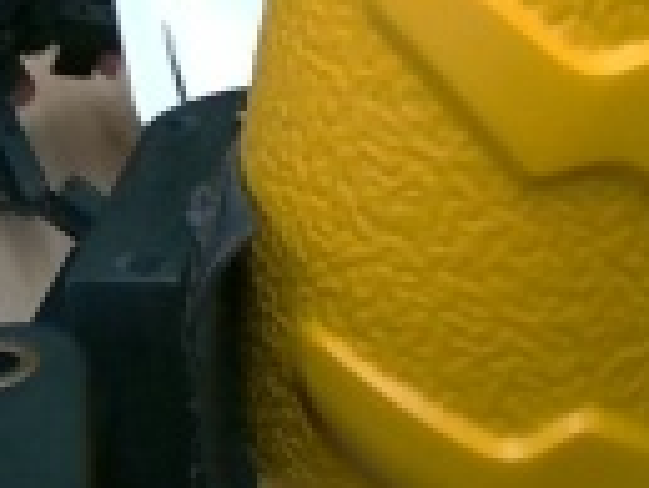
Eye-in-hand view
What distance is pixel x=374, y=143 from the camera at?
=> 72 mm
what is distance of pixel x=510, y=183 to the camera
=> 69 mm
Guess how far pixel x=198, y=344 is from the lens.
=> 74 mm
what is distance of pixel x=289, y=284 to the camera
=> 79 mm
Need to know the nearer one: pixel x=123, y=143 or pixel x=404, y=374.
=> pixel x=404, y=374
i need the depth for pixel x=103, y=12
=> 437 mm
